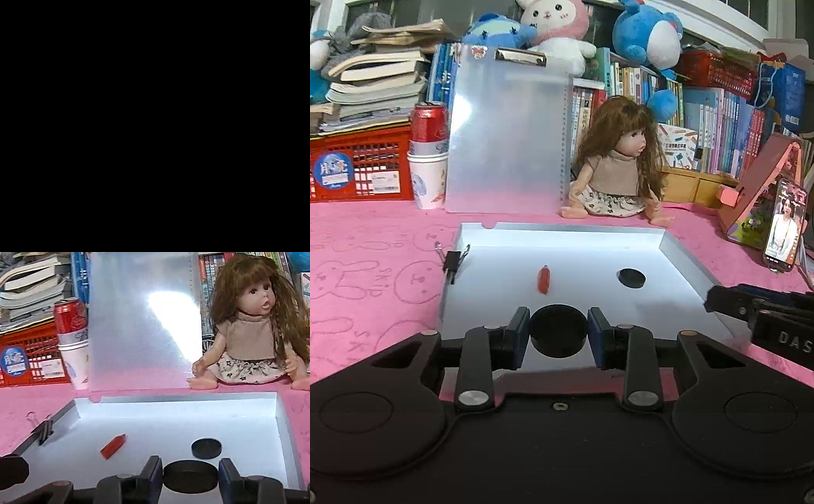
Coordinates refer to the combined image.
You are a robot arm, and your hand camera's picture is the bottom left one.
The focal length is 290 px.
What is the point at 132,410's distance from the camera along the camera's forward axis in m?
0.414

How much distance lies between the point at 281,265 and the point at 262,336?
0.190 metres

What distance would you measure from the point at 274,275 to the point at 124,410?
1.076ft

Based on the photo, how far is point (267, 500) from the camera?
0.074 meters

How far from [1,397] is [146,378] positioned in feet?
1.210

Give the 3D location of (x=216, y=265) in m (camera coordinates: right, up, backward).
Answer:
(0.116, 0.224, -0.541)

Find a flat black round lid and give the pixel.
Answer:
(205,447)

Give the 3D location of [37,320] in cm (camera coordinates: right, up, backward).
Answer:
(-26.3, 12.7, -60.6)

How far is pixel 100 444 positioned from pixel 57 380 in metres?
0.357

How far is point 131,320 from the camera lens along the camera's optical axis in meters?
0.562

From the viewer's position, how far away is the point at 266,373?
489mm

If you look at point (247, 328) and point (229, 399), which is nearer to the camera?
point (229, 399)

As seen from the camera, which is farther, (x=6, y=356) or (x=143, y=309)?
(x=6, y=356)

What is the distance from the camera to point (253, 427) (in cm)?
34.0

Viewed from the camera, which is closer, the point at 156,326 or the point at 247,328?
the point at 247,328

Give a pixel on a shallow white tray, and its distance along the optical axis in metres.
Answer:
(177, 401), 0.396 metres

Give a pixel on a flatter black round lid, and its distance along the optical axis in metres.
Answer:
[190,473], 0.146 metres

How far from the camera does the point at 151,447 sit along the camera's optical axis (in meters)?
0.336

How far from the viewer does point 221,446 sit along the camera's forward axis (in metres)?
0.309

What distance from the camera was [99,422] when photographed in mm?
416
